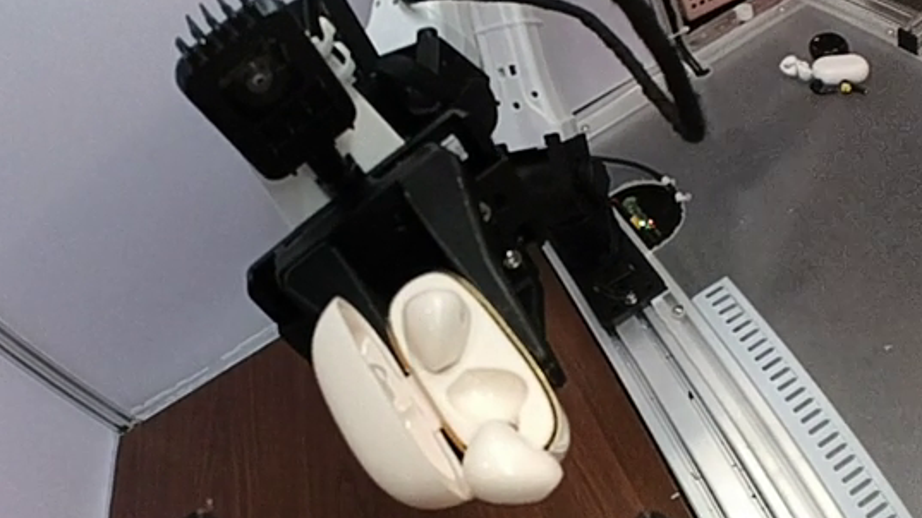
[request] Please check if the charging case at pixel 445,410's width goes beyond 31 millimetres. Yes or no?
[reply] Yes
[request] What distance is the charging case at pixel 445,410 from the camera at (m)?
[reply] Approx. 0.117 metres
